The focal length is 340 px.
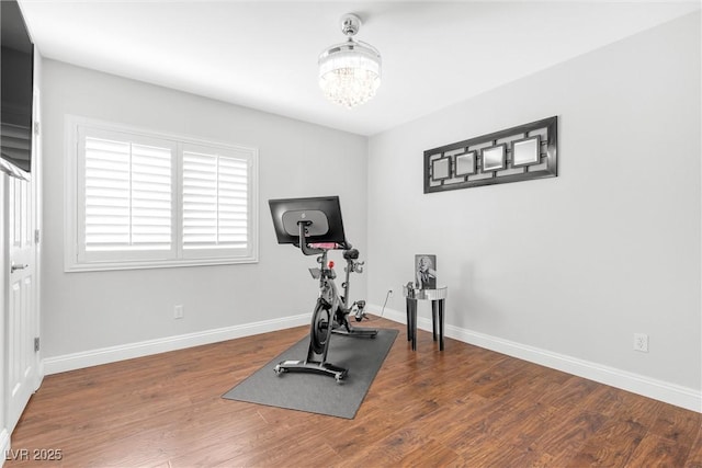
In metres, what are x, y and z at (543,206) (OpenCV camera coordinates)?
(1.70, -0.24, 2.98)

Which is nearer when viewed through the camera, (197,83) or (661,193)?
(661,193)

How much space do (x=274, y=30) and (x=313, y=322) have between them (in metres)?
2.20

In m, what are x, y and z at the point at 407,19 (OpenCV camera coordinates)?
(0.38, -1.44, 2.25)

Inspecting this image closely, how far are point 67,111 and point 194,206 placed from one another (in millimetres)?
1244

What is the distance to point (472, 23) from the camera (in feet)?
7.54

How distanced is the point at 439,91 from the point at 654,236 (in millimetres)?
2169

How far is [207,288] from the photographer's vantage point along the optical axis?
3527 millimetres

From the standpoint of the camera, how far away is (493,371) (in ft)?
9.25

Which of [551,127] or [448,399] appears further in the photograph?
[551,127]

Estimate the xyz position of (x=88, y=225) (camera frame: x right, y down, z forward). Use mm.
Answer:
(-2250, -75, 2885)

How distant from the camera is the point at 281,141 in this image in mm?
4082

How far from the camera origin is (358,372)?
275cm

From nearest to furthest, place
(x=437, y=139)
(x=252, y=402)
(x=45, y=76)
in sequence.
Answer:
(x=252, y=402) → (x=45, y=76) → (x=437, y=139)

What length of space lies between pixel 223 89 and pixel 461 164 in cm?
257

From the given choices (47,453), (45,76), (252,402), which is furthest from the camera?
(45,76)

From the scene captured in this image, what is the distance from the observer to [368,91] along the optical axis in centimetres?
239

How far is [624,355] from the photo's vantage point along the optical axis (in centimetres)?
251

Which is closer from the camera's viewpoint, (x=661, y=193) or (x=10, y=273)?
(x=10, y=273)

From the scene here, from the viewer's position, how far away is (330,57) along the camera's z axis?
2.26 meters

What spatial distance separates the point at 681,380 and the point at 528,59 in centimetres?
259

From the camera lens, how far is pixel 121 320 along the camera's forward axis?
9.98 ft

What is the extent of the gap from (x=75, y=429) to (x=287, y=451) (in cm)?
128
